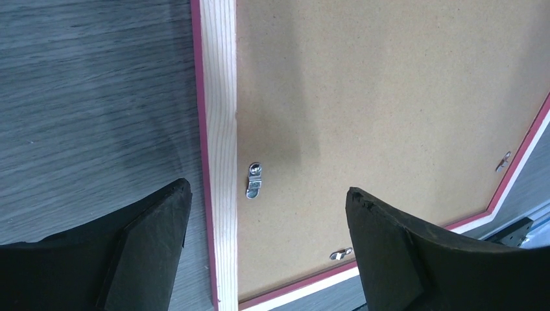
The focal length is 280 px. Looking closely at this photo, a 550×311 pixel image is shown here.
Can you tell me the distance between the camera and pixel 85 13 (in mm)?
107

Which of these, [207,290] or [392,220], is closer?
[392,220]

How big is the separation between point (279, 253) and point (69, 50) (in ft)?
0.589

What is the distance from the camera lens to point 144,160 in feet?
0.471

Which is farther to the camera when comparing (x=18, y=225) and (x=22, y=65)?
(x=18, y=225)

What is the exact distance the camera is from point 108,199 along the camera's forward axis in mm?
145

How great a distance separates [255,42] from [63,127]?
0.308 feet

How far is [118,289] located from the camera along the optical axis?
3.13 inches

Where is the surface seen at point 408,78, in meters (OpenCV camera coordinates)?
(0.089, -0.051, 0.185)

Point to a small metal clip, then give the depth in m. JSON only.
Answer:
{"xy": [255, 180], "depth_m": 0.172}

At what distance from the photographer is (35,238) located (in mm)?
139

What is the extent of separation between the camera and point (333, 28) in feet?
0.473

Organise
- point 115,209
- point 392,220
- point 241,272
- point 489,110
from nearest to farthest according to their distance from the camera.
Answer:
1. point 392,220
2. point 115,209
3. point 241,272
4. point 489,110

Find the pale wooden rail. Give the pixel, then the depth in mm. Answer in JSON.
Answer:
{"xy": [220, 129], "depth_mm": 142}

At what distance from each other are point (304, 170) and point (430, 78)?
10.9cm

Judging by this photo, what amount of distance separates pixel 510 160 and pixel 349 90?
0.268 meters

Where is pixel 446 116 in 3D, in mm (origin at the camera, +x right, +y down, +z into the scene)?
(138, -31, 223)

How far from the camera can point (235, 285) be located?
0.204 m

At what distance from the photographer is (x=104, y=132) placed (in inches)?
5.10
